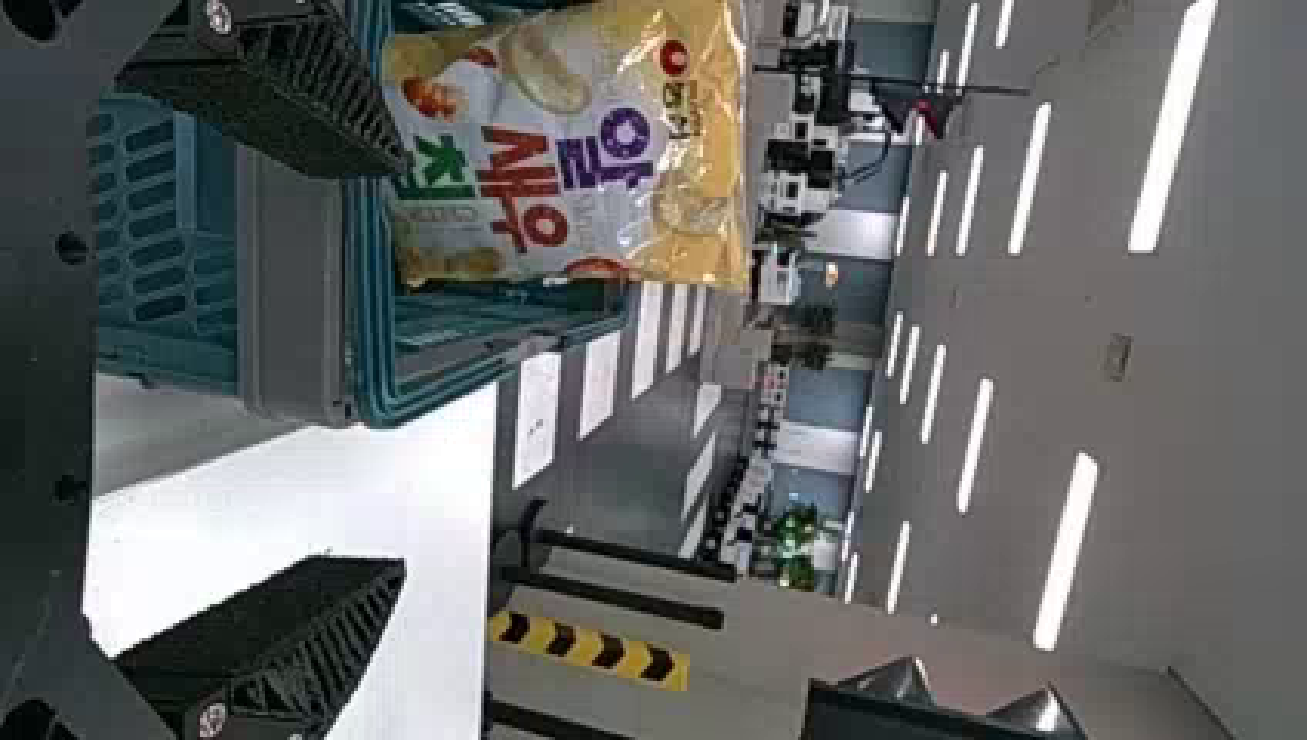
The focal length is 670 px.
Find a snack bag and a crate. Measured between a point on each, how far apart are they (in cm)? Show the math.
Snack bag: pixel (568, 112), depth ≈ 35.6 cm
Crate: pixel (257, 309), depth ≈ 19.9 cm
Difference in the image plane ≈ 14.0 cm
Depth difference = 35.6 - 19.9 = 15.7 cm
Distance = √(difference in the image plane² + depth difference²) = √(14.0² + 15.7²) = 21.0 cm
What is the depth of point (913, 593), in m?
7.44
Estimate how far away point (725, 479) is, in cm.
1088.7
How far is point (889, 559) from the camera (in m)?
9.16
